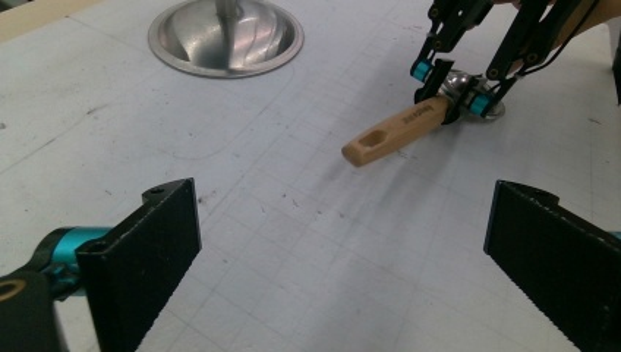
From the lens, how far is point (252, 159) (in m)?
0.22

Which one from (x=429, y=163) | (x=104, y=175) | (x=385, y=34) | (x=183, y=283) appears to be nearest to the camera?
(x=183, y=283)

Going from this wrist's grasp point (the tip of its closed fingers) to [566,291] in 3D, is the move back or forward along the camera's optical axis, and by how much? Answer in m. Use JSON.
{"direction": "back", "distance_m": 0.042}

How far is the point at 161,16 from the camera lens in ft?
1.03

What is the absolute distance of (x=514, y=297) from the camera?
17.8cm

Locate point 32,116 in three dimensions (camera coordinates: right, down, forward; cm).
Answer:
(-19.8, -4.2, 22.5)

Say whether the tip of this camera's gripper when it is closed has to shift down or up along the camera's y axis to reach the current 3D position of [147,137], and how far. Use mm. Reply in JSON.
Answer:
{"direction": "up", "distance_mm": 33}

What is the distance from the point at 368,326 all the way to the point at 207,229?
0.339 feet

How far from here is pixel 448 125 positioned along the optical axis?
0.864 ft

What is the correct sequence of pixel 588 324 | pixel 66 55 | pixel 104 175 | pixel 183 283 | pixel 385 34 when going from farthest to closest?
pixel 385 34 > pixel 66 55 > pixel 104 175 > pixel 183 283 > pixel 588 324

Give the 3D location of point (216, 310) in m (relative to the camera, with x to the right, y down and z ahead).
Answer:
(-0.047, 0.068, 0.158)

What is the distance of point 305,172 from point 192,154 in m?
0.08

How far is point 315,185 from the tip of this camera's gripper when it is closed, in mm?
100

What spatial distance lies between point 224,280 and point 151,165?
3.77 inches

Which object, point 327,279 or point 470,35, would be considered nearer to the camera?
point 327,279

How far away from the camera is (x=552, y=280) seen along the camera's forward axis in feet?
0.24

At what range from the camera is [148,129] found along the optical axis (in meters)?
0.23

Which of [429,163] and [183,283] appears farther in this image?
[429,163]

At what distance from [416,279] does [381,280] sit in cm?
2.1

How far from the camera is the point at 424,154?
23.9 centimetres

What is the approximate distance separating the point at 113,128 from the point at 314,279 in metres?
0.18

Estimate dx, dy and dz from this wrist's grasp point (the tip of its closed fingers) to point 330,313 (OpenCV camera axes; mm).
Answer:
(0, 65, 51)

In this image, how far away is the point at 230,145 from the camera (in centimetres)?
22.6

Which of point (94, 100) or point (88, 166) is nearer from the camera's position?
point (88, 166)

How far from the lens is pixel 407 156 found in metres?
0.24

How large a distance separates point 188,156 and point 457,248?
0.605 feet

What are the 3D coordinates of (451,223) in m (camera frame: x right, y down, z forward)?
(0.092, 0.031, 0.204)
